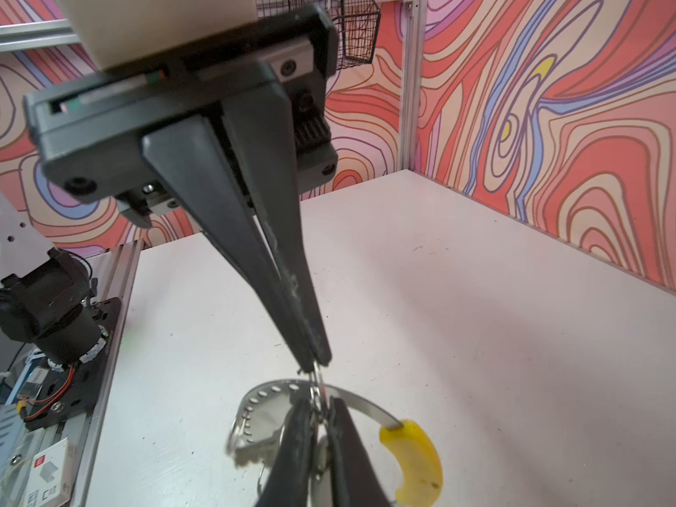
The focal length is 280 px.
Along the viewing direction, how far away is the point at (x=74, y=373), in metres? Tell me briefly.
Approximately 0.343 metres.
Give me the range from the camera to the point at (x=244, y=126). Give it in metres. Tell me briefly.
Somewhere near 0.080 metres.
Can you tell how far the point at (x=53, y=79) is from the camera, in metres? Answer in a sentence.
That's 0.448 metres.
